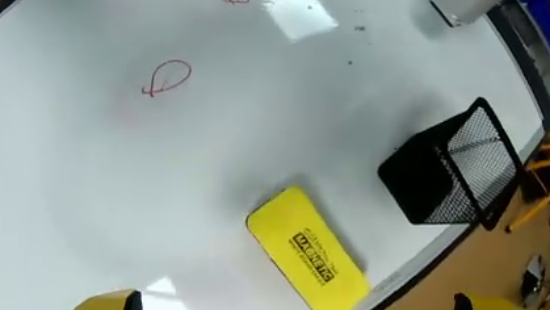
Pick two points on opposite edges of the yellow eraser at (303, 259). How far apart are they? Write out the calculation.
Physical size ≈ 4.7 cm
Edges: (285, 274), (334, 236)
Size in the image = √((334 - 285)² + (274 - 236)²) = 62 px
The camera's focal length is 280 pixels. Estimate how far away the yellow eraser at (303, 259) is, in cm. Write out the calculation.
Depth = focal length × physical size / size in the image = 280 × 4.7 / 62 = 21.2 cm
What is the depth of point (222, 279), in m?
0.211
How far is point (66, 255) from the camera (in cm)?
17.9
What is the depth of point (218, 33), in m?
0.242
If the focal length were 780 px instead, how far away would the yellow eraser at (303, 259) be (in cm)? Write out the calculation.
Depth = focal length × physical size / size in the image = 780 × 4.7 / 62 = 59.1 cm
